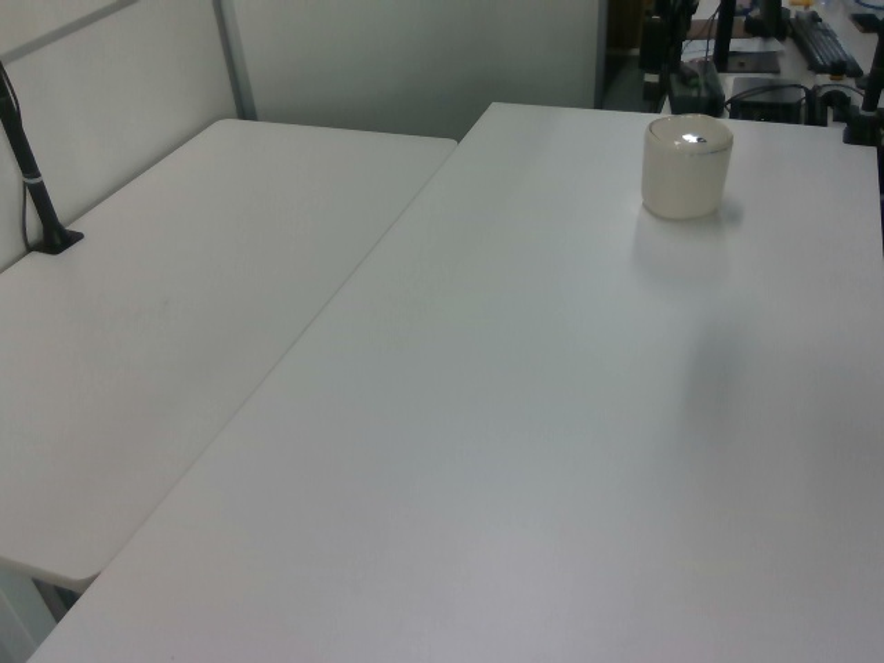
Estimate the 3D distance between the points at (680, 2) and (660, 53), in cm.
8.1
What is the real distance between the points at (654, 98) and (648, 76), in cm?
2.8
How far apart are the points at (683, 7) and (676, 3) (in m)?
0.03
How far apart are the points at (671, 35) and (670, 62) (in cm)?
9.8
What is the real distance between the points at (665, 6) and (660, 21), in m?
0.03
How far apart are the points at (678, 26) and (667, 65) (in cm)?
10.0
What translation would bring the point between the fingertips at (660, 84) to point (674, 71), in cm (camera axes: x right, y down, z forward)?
2.4, -2.5, 2.6
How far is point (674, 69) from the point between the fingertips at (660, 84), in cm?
4.4
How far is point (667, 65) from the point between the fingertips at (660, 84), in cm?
4.4
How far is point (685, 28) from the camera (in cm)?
101.1
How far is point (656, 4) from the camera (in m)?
0.95
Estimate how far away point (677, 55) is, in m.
1.05
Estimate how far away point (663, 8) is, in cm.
94.7
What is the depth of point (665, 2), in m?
0.94
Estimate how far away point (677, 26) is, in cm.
96.3
